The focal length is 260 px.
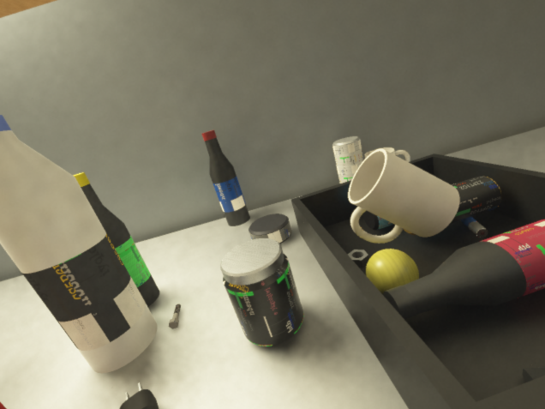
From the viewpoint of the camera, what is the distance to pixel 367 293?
0.756 feet

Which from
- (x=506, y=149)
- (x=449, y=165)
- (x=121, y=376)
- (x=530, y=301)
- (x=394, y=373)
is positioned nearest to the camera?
(x=394, y=373)

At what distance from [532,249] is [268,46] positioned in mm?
613

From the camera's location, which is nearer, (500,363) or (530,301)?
(500,363)

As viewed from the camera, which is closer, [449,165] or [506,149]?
[449,165]

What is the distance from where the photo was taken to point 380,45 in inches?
24.97

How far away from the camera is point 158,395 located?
27.9 centimetres

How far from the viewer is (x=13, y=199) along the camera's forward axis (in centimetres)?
25.3

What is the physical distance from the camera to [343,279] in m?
0.287

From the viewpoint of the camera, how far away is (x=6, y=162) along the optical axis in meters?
0.258

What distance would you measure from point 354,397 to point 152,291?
1.148 ft

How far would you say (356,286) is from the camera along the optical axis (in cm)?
24.4

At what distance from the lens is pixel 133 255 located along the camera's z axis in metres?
0.418

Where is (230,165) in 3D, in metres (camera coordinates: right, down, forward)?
(-0.099, -0.090, 0.618)

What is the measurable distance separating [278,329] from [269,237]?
22.4cm

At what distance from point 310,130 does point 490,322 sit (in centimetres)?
54.8

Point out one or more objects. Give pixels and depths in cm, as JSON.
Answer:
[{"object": "ball", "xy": [391, 269], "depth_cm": 28.4}, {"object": "nut", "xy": [357, 255], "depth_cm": 39.2}, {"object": "can", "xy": [271, 228], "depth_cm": 50.1}, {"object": "battery", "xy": [476, 227], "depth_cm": 36.7}]

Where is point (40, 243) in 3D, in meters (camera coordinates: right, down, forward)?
(-0.237, 0.040, 0.269)
